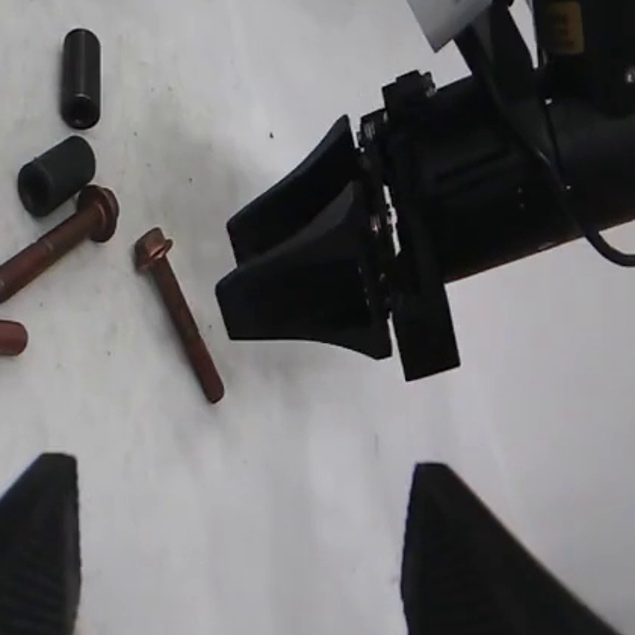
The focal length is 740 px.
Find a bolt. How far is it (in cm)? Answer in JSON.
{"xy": [153, 248], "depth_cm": 26.5}
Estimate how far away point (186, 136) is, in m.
0.35
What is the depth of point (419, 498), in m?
0.11
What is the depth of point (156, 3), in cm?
37.4
